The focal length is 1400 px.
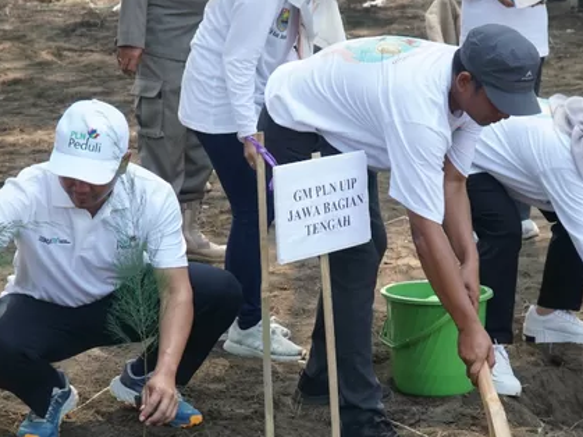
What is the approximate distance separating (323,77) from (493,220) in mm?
1205

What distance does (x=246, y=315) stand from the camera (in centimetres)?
557

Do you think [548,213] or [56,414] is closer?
[56,414]

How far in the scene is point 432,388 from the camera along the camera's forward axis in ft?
17.3

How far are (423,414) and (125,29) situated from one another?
2.19m

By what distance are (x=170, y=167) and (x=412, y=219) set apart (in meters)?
2.47

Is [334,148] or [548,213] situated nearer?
[334,148]

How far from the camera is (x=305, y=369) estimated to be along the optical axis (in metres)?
5.14

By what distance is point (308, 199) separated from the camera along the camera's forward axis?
4.19 meters

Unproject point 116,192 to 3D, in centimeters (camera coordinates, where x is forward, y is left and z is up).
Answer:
(449, 56, 8)

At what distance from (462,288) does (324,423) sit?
3.40 feet

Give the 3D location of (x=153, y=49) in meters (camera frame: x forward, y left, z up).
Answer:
(6.29, 0.62, 0.76)

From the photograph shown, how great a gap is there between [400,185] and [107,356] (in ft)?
6.21

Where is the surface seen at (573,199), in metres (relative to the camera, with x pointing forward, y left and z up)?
(5.08, -1.03, 0.07)

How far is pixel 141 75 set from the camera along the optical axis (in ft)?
20.9

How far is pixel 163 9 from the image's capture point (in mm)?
6222

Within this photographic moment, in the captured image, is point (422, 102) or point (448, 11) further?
point (448, 11)

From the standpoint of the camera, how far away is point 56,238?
14.7 ft

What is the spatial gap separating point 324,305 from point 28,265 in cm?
102

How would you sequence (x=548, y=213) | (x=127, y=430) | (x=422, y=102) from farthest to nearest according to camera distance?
(x=548, y=213), (x=127, y=430), (x=422, y=102)

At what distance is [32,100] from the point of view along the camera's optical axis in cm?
990

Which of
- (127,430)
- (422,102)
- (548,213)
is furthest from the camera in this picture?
(548,213)

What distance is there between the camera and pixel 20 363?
178 inches
